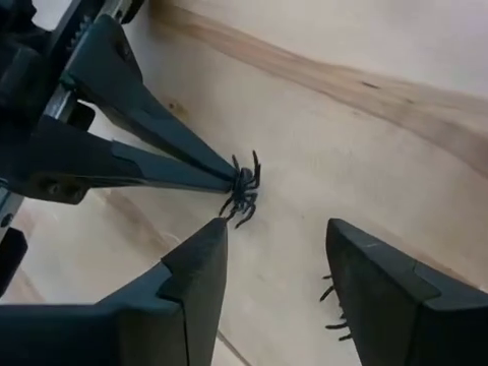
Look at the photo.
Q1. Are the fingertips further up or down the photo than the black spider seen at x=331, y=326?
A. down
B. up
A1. B

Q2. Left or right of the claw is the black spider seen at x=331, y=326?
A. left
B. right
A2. B

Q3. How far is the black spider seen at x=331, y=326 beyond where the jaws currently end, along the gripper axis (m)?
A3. 0.006 m

